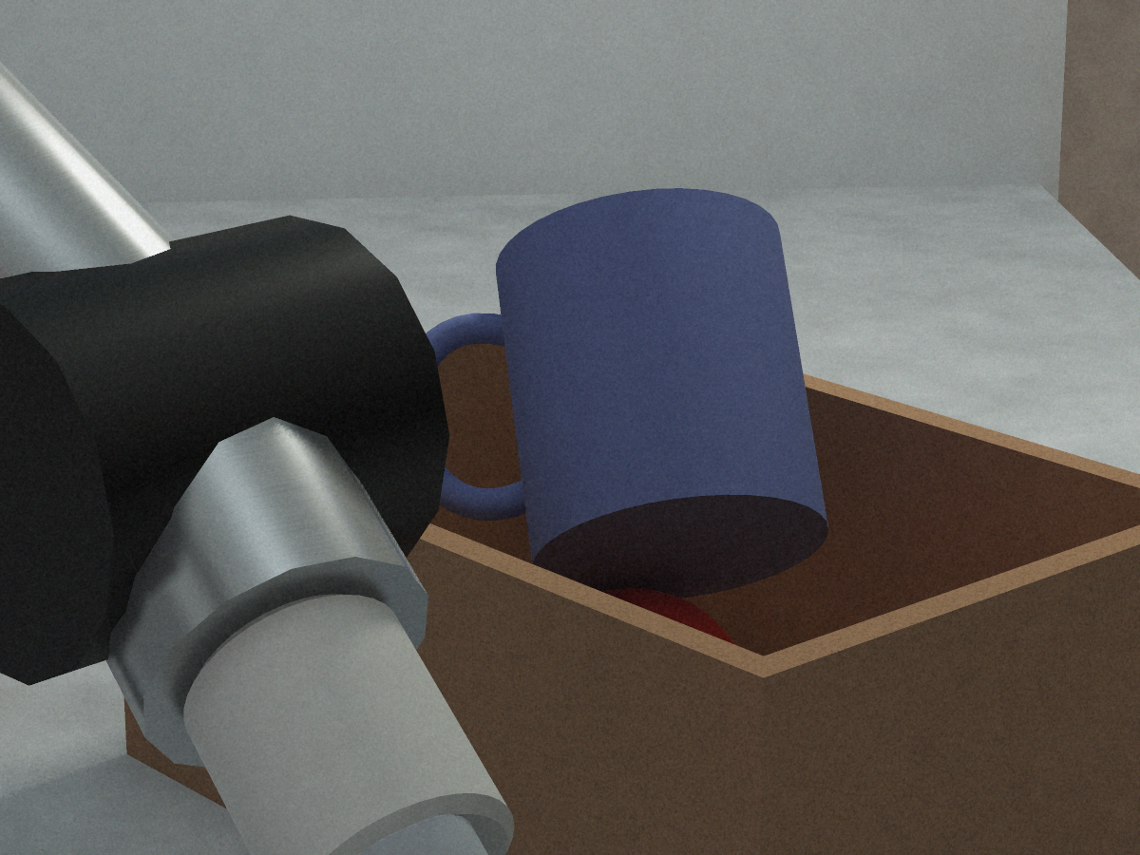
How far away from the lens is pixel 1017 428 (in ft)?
4.45

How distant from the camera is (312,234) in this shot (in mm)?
707

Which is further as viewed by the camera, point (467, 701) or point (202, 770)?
point (202, 770)

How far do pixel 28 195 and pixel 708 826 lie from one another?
248 millimetres

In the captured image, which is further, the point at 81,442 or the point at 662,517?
the point at 662,517

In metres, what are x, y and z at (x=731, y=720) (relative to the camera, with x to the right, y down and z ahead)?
(0.042, 0.075, 0.776)

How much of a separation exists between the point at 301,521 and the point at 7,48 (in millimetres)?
1155

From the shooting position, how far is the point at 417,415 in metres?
0.69

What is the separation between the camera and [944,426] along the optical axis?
3.161 ft

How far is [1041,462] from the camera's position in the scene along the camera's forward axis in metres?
0.93

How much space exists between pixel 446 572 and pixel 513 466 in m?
0.23

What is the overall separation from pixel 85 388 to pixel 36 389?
0.53 inches

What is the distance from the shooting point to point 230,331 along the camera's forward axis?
667 millimetres

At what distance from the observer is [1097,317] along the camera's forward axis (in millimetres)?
1534

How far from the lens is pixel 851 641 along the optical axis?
2.581ft

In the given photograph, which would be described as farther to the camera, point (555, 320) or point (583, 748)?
point (555, 320)

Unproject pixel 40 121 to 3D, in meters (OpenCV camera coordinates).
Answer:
(-0.123, -0.071, 0.702)
